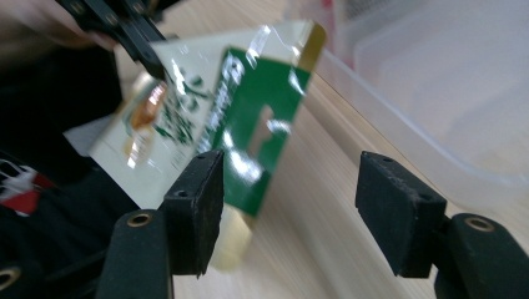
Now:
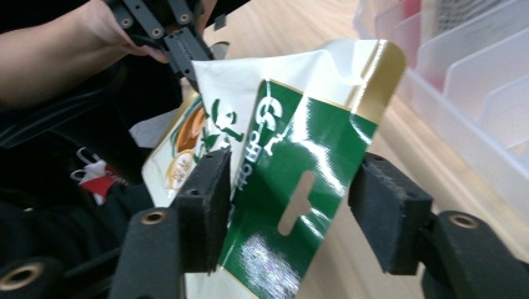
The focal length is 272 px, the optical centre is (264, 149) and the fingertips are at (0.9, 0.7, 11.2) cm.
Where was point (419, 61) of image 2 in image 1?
[336, 45]
